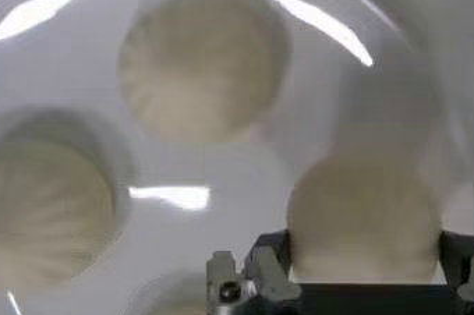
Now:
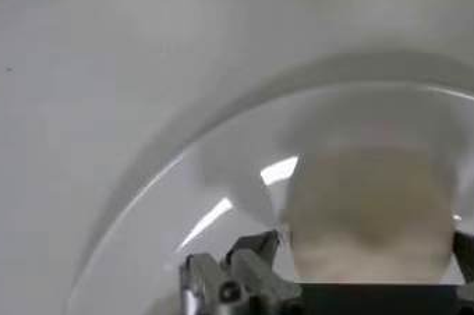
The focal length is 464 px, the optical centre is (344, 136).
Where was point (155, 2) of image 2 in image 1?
out of view
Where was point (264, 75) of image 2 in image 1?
out of view
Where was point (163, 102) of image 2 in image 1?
out of view
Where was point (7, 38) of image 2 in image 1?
out of view
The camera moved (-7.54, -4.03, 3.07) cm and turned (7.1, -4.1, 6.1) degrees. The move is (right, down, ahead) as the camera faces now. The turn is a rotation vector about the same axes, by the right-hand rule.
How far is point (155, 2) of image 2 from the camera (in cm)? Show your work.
Same point in image 1: out of view, so can't triangulate
Depth by eye ≈ 25.2 cm
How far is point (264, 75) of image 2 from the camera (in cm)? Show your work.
Same point in image 1: out of view, so can't triangulate
Depth by eye ≈ 25.1 cm
